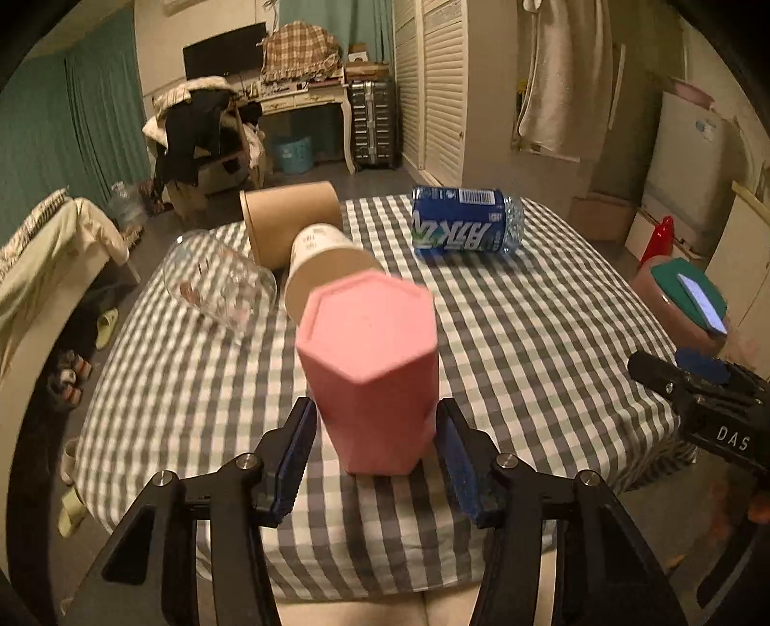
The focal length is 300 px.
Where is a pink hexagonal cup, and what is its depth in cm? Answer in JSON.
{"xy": [367, 340], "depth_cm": 9.4}
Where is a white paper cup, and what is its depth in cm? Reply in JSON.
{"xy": [325, 255], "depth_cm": 18.0}
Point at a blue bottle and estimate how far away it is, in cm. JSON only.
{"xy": [480, 220], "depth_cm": 24.3}
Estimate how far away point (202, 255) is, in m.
0.211
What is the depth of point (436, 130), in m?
1.280
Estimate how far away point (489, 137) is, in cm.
88.0
